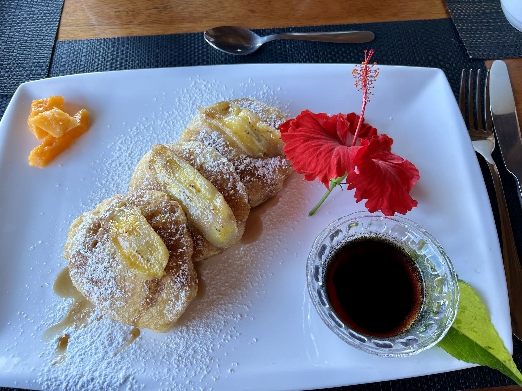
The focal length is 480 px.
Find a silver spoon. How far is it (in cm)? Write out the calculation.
Pixel: (253, 41)
Opposite edges: (205, 40), (374, 37)
Apparent span = √((374 − 205)² + (40 − 37)²) = 169 px
True span ≈ 14.6 cm
Distance from the camera = focal length × true span ÷ apparent span = 480 × 14.6 ÷ 169 = 41.5 cm
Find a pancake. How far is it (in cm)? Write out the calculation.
Pixel: (122, 253)
Opposite edges: (102, 202), (171, 327)
Apparent span = √((171 − 102)² + (327 − 202)²) = 143 px
True span ≈ 8.3 cm
Distance from the camera = focal length × true span ÷ apparent span = 480 × 8.3 ÷ 143 = 27.9 cm
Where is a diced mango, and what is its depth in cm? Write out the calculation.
Pixel: (54, 122)
Opposite edges: (28, 119), (79, 124)
Apparent span = √((79 − 28)² + (124 − 119)²) = 51 px
True span ≈ 3.7 cm
Distance from the camera = focal length × true span ÷ apparent span = 480 × 3.7 ÷ 51 = 34.8 cm
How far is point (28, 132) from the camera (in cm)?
36.0
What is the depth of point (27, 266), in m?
0.318
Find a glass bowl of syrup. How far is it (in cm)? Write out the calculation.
Pixel: (382, 284)
Opposite edges: (317, 237), (447, 329)
Apparent span = √((447 − 317)² + (329 − 237)²) = 159 px
True span ≈ 9.5 cm
Distance from the camera = focal length × true span ÷ apparent span = 480 × 9.5 ÷ 159 = 28.7 cm
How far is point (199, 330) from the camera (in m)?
0.298
